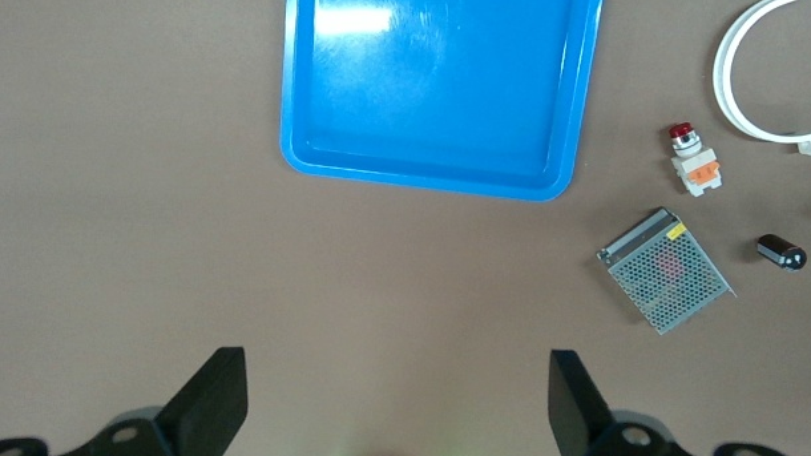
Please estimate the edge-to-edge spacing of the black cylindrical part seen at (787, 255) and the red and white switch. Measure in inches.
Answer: 3.7
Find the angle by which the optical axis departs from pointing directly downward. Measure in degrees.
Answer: 19
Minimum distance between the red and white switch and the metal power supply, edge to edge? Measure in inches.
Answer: 1.2
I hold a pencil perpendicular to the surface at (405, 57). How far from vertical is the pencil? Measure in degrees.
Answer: 0
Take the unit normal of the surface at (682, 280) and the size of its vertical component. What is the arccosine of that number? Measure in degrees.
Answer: 2
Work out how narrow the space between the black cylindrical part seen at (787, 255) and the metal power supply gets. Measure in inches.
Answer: 2.1
